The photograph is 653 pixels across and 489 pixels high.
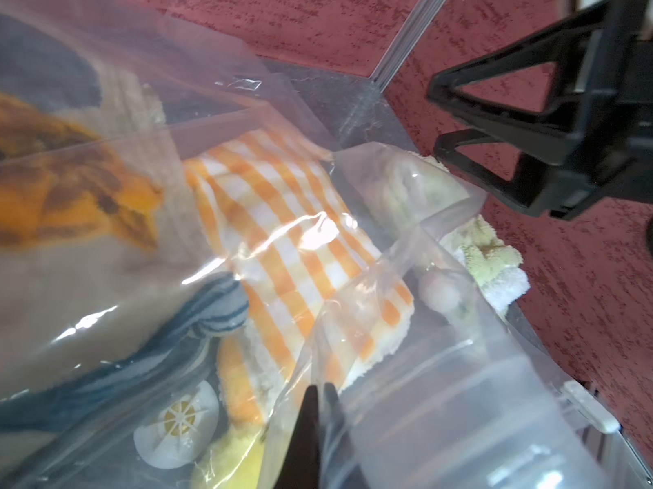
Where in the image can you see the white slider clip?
[586,407]

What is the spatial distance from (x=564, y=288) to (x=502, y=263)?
0.244 m

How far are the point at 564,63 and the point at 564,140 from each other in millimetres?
42

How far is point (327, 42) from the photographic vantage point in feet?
1.730

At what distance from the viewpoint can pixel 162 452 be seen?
0.176 metres

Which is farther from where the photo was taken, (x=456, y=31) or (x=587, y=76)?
(x=456, y=31)

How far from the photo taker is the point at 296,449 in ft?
0.221

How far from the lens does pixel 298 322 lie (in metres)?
0.211

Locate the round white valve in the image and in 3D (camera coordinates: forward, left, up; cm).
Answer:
(178, 423), at (18.0, 9.8, -11.1)

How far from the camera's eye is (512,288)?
1.204 ft

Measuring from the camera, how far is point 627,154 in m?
0.131

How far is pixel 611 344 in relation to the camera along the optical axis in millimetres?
481

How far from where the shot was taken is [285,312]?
0.689 ft

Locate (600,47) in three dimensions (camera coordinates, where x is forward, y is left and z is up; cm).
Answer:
(12.8, -12.6, 8.5)

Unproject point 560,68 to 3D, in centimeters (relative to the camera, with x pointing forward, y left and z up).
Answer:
(14.4, -12.2, 8.6)

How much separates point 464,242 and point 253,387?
1.014 ft

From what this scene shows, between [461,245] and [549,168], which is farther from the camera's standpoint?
[461,245]

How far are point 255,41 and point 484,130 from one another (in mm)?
447

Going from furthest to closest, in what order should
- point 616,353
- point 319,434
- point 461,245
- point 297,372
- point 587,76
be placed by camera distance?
1. point 616,353
2. point 461,245
3. point 297,372
4. point 587,76
5. point 319,434
